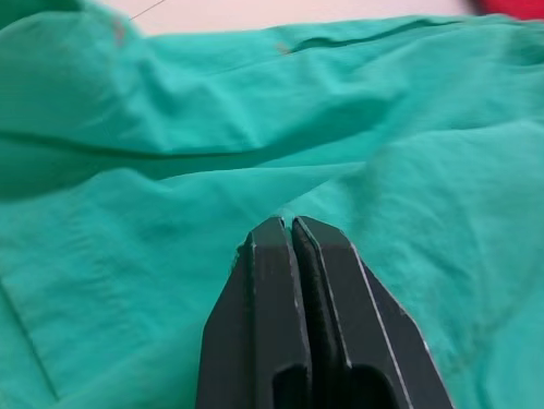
Relative to the camera, point (x=470, y=241) sits at a depth of 0.12m.
The range from the camera to point (x=311, y=29) is 0.23m.
By my estimate, point (x=261, y=229) is 0.08m from the camera.
The difference in camera distance, point (x=96, y=217) minus point (x=348, y=352), is 0.07m.
From where the picture was taken, point (x=48, y=255) is about 0.12m away.
